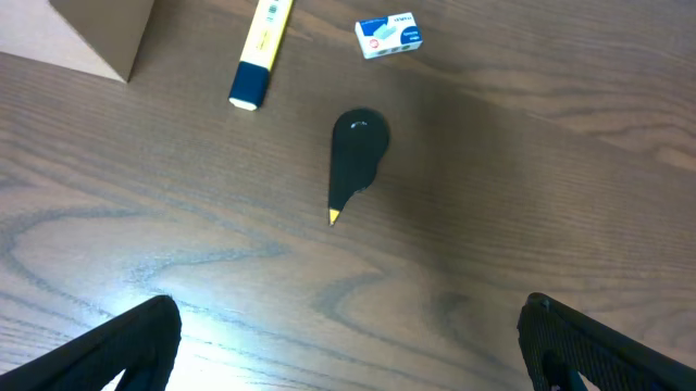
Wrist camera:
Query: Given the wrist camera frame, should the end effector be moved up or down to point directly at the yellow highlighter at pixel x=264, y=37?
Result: Up.
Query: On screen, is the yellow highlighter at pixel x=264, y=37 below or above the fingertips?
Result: Above.
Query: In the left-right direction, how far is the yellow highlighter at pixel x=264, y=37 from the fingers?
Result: Left: 66 mm.
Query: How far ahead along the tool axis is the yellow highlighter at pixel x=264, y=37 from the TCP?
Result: 240 mm.
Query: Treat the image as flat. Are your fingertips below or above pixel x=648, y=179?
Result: Below.
